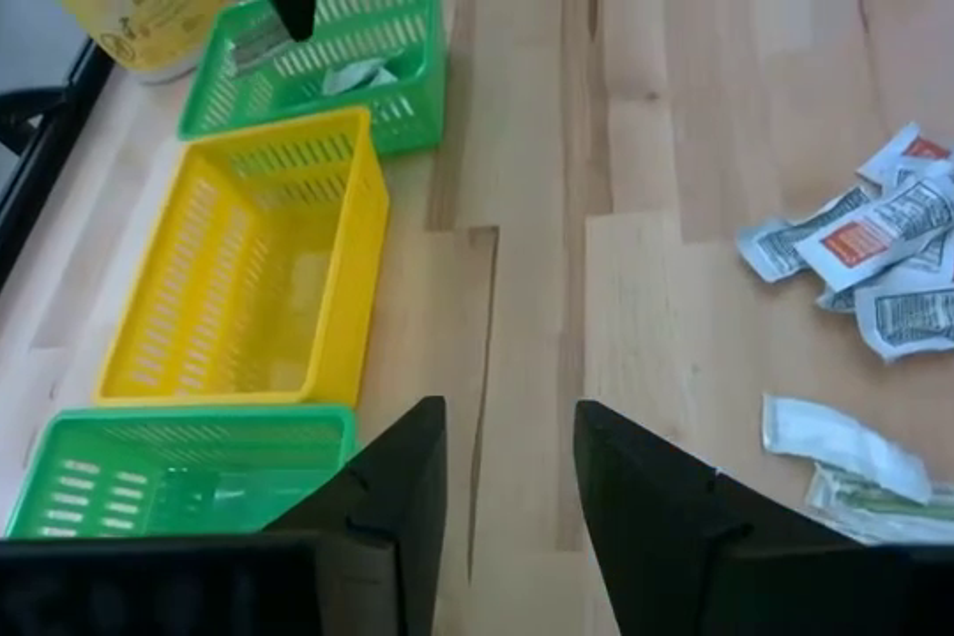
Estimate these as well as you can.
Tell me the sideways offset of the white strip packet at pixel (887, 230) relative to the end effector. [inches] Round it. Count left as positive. -6
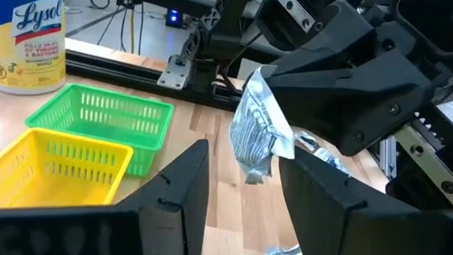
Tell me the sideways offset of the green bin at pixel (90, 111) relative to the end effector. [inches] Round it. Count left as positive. 8
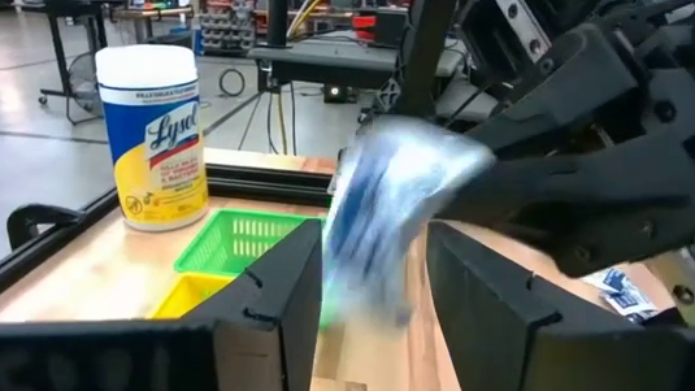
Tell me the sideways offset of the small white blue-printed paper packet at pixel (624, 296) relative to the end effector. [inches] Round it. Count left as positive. -11
